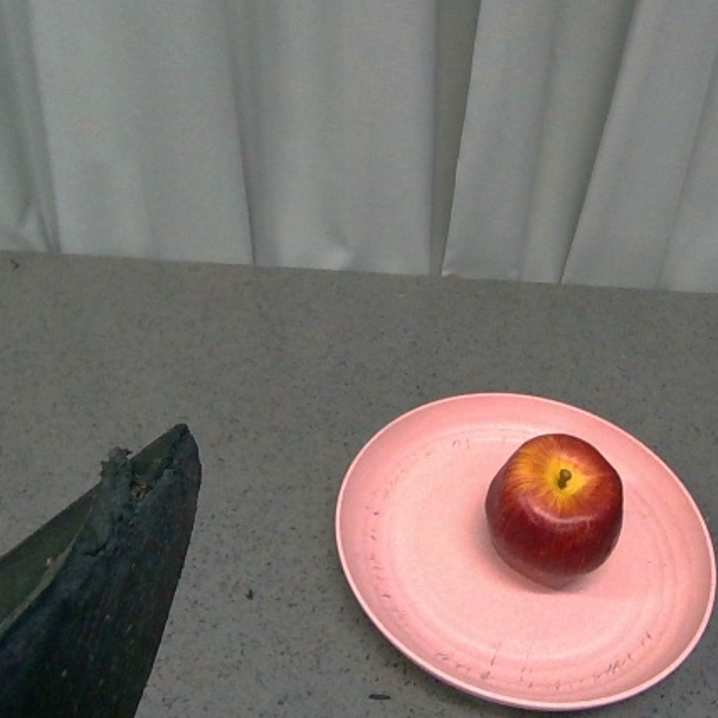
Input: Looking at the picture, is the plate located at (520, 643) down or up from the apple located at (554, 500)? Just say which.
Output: Down
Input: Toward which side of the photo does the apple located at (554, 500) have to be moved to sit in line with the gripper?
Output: Left
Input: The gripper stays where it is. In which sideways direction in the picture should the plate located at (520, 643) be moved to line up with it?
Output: Left
